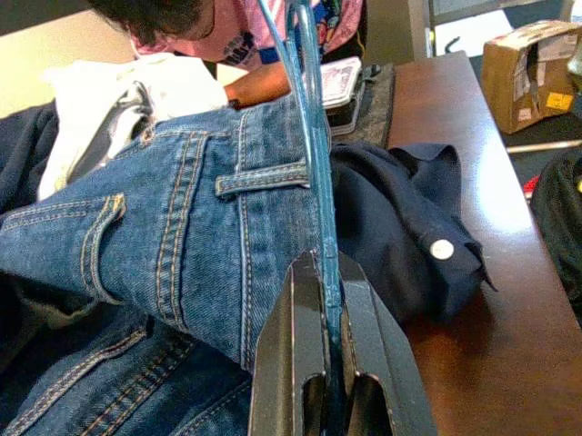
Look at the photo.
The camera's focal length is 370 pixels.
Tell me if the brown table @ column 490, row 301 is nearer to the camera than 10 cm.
No.
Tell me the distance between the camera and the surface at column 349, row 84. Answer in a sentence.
The camera is separated from the surface at column 349, row 84 by 47.0 cm.
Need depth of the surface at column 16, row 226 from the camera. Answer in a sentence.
Along the camera's viewing axis, the surface at column 16, row 226 is 19.5 cm out.
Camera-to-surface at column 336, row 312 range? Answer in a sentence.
The surface at column 336, row 312 has a depth from the camera of 7.9 cm.
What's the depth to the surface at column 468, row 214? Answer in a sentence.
The surface at column 468, row 214 has a depth from the camera of 31.5 cm.
